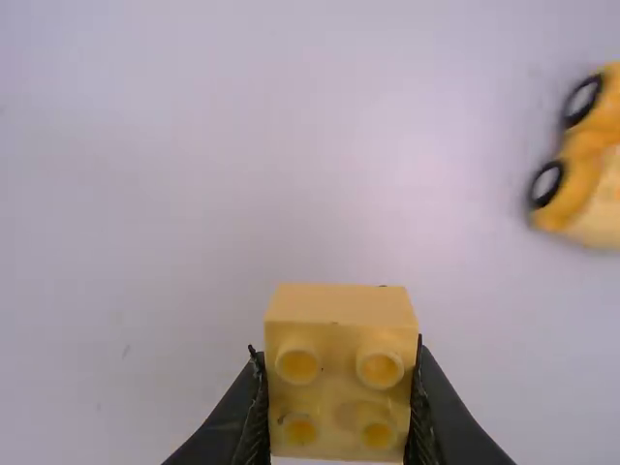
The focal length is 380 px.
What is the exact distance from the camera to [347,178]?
0.749 ft

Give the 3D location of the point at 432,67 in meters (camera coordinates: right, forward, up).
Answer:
(0.067, 0.221, 0.099)

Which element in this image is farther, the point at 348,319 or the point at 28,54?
the point at 28,54

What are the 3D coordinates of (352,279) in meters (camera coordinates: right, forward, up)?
(0.021, 0.232, -0.027)

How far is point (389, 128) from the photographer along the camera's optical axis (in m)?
0.23

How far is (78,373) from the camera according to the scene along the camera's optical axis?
248 millimetres

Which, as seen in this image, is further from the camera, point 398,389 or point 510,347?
point 510,347

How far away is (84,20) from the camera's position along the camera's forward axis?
9.11 inches

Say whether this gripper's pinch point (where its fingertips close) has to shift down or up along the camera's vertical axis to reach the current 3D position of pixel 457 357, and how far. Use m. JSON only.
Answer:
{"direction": "down", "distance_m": 0.041}

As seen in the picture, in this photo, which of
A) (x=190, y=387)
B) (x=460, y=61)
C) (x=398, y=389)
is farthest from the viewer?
(x=190, y=387)

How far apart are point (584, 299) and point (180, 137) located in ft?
0.87

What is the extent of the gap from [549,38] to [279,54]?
15.7 centimetres

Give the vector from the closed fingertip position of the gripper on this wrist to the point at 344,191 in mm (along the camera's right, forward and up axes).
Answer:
(15, 134, 62)

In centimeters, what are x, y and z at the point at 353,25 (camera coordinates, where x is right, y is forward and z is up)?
(2.0, 22.2, 12.4)

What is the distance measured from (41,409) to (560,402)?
1.101ft

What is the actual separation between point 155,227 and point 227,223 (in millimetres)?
46

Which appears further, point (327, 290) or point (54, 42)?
point (54, 42)

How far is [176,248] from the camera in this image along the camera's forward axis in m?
0.24

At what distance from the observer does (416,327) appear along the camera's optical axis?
0.08 m

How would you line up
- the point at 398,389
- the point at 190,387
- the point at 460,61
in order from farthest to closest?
the point at 190,387, the point at 460,61, the point at 398,389

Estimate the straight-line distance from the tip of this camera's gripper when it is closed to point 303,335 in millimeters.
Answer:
20

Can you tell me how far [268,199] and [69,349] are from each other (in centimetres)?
16.6

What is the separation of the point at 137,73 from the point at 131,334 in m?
0.17

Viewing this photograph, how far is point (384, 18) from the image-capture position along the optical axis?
220 millimetres

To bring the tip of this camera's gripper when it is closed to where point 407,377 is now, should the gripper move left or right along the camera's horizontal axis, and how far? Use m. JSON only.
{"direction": "right", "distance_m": 0.019}

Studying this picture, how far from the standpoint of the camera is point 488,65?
0.22 meters

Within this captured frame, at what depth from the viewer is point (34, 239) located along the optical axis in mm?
243
